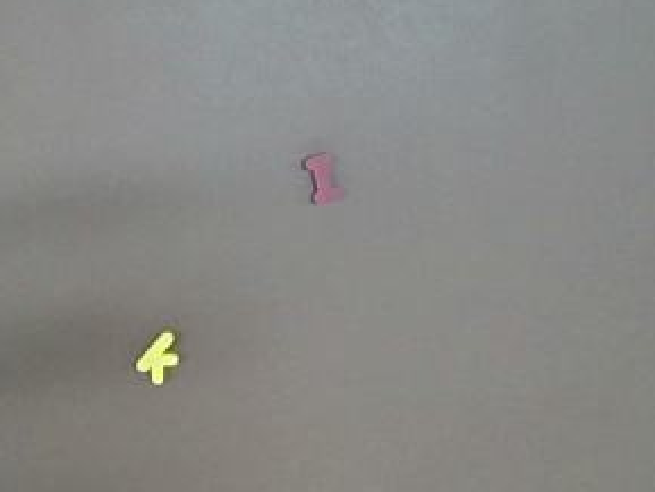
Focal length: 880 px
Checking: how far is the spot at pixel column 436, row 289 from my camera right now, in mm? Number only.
616

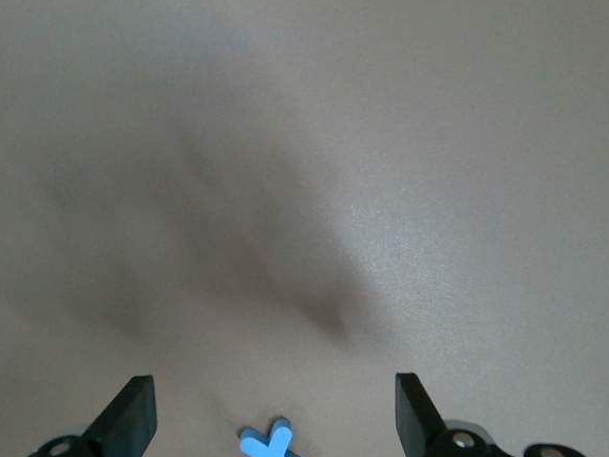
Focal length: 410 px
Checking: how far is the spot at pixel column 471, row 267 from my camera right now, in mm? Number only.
195

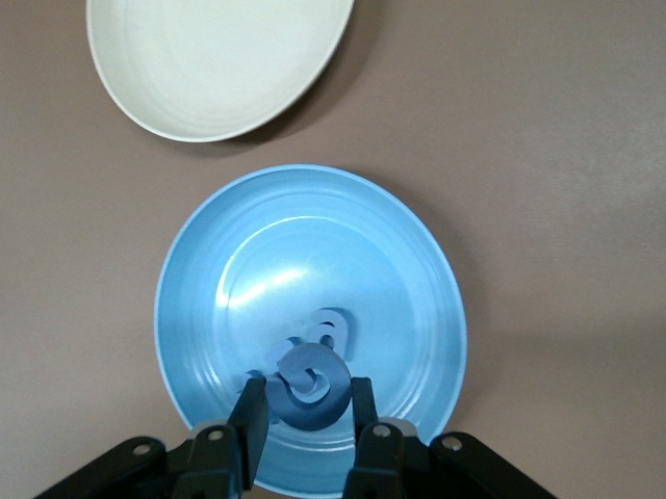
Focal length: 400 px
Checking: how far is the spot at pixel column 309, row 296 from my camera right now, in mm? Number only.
260

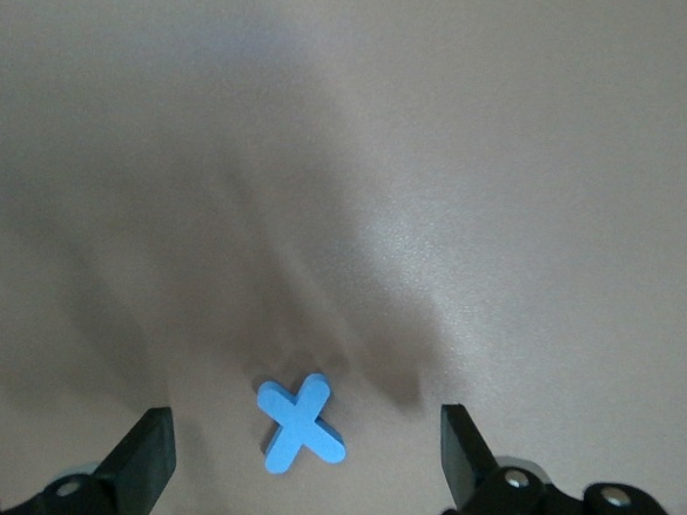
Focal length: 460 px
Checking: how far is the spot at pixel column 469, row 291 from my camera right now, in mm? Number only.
166

